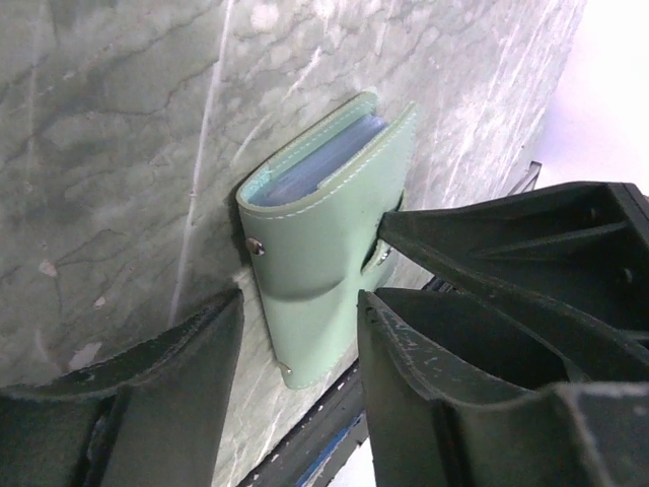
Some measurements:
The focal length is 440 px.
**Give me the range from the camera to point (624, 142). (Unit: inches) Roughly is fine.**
Around 20 in.

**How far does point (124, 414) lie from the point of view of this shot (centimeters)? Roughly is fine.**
The camera is 6 cm from point (124, 414).

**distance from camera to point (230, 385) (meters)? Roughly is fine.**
I'd estimate 0.13 m.

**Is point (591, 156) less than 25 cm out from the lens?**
No

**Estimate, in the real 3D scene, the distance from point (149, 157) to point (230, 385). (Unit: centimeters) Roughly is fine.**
Looks like 7 cm.

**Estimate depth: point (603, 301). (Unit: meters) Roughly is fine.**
Estimated at 0.14 m.

